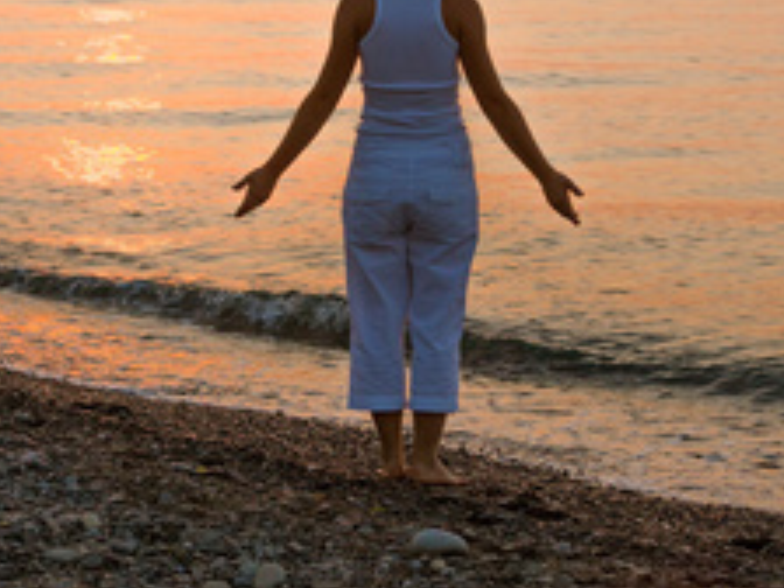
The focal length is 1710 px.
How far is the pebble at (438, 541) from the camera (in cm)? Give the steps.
Edges: (409, 543), (467, 543)
Physical span ≈ 21.7 cm
Span in pixels = 467 − 409 = 58 px
Distance = focal length × physical span ÷ span in pixels = 1710 × 21.7 ÷ 58 = 639.8 cm
